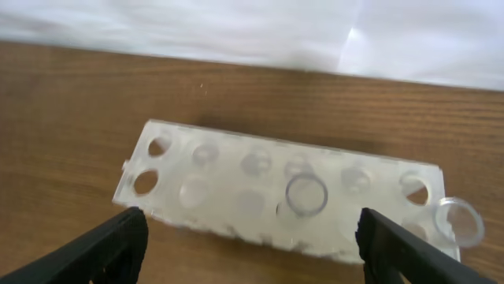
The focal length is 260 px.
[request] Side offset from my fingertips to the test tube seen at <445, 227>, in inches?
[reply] right: 3.9 in
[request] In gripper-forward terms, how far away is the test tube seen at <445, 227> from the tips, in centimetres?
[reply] 2.3 cm
